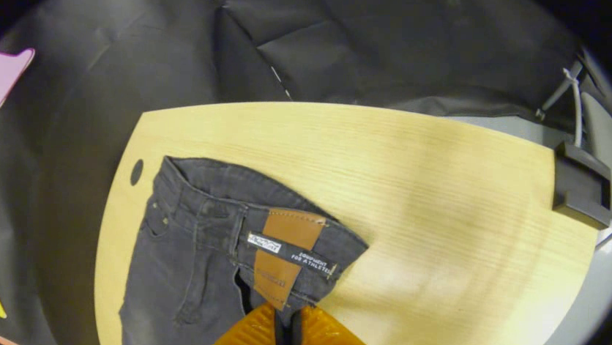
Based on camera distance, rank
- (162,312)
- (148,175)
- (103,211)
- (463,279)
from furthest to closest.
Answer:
(103,211) → (148,175) → (162,312) → (463,279)

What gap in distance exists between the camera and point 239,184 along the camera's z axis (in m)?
0.20

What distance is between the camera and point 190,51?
0.47 metres

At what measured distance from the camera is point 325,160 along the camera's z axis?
6.86 inches

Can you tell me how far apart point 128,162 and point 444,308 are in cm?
55.3

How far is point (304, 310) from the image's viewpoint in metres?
0.12

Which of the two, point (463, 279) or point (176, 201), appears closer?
point (463, 279)

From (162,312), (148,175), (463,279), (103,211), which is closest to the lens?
(463,279)

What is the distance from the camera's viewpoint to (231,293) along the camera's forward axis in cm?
16.0

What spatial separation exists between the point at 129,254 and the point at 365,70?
86.7cm

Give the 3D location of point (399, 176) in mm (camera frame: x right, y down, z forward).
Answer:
(61, 1, 146)

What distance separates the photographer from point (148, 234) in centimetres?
24.1

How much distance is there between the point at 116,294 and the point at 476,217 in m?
0.54

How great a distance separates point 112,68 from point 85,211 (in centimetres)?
38.0

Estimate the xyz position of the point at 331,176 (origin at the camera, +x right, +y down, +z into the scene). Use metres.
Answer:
(0.018, 0.003, 0.168)

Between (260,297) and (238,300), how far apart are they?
0.03m

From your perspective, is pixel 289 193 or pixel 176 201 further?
pixel 176 201

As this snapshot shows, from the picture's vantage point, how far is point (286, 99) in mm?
878

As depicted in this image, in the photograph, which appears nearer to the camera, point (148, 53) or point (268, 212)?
point (268, 212)

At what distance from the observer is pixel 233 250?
0.17m

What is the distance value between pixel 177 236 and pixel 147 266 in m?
0.08

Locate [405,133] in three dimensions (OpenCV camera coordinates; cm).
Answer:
(7.0, -3.3, 15.4)

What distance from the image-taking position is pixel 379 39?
1.949ft
